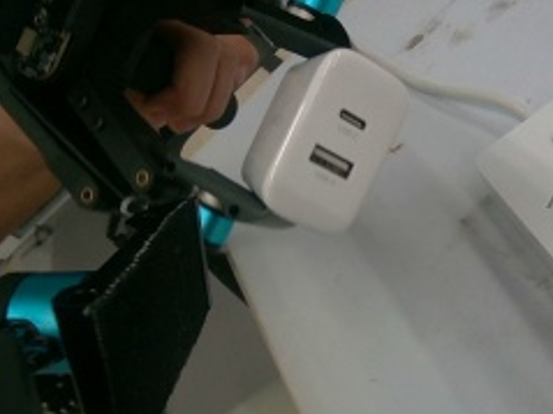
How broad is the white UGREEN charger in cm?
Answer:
I'd put it at 3.7 cm.
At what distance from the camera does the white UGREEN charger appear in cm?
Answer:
13.7 cm.
